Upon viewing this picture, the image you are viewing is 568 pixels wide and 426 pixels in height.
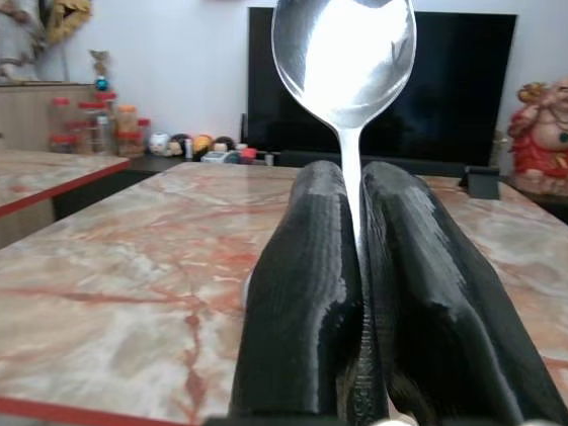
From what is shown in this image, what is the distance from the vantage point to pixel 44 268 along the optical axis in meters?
0.48

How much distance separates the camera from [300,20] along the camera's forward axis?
0.11m

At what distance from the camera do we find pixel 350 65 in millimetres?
112

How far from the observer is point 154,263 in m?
0.50

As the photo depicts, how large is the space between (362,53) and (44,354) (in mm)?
350

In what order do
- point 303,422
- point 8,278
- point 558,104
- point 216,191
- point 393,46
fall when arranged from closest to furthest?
point 303,422
point 393,46
point 8,278
point 216,191
point 558,104

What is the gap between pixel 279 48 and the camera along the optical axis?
11.3cm

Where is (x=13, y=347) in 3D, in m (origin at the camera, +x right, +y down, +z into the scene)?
(-0.223, 0.111, 0.348)

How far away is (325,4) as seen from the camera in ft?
0.37

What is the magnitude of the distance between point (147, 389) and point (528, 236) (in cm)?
55.6

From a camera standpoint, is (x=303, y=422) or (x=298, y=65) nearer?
(x=303, y=422)

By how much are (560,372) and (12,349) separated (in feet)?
1.45

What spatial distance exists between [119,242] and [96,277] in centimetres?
10.2

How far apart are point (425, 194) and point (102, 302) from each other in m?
0.41

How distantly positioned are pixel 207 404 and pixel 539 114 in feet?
5.03

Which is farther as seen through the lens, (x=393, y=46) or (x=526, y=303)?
(x=526, y=303)

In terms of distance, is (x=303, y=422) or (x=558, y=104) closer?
(x=303, y=422)

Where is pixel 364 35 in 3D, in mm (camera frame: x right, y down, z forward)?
(22, -48, 111)

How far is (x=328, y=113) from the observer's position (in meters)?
0.11

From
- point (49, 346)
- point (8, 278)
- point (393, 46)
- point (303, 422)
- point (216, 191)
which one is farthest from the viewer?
point (216, 191)

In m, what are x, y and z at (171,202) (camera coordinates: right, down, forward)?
(-0.201, -0.018, 0.746)

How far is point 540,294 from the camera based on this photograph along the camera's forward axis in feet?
1.43

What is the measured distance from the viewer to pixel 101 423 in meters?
0.28
